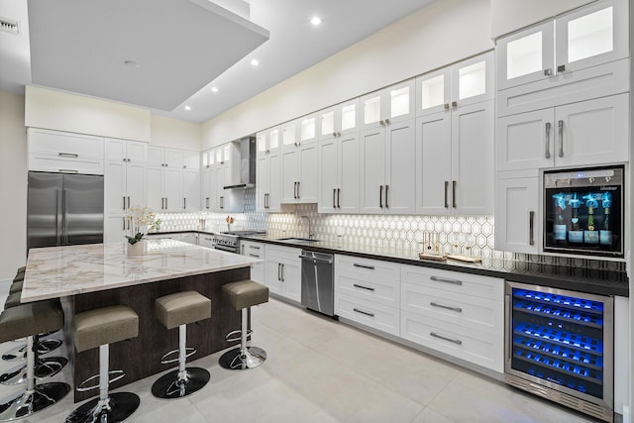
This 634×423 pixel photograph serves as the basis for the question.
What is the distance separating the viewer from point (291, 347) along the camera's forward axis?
3014mm

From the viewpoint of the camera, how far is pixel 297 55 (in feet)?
13.2

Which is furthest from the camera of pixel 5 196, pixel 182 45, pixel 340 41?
pixel 5 196

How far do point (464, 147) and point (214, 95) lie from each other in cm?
442

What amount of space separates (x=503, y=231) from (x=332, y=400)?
1.87 meters

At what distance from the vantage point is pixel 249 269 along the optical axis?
10.1ft

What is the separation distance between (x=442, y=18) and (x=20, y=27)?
461cm

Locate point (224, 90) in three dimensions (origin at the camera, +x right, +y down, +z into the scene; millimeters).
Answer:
(-1601, -2090, 5195)

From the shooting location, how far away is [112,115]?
575 centimetres

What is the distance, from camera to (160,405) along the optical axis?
83.7 inches

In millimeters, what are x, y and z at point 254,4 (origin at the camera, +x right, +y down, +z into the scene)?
(-624, -2055, 2982)

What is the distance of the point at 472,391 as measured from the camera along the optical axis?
2.28 meters

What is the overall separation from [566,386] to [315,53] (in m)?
4.18

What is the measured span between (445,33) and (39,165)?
20.8ft

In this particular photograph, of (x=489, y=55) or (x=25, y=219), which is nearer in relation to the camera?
(x=489, y=55)

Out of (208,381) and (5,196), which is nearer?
(208,381)

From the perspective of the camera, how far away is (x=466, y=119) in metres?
2.79

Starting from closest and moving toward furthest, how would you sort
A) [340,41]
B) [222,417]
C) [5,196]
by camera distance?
[222,417]
[340,41]
[5,196]

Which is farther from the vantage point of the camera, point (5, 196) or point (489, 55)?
point (5, 196)

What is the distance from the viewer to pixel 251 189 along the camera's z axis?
239 inches

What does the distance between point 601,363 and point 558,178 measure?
1.24 metres

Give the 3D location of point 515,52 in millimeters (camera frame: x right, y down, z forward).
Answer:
(1597, -1282, 2416)

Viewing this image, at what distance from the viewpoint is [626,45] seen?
1959mm
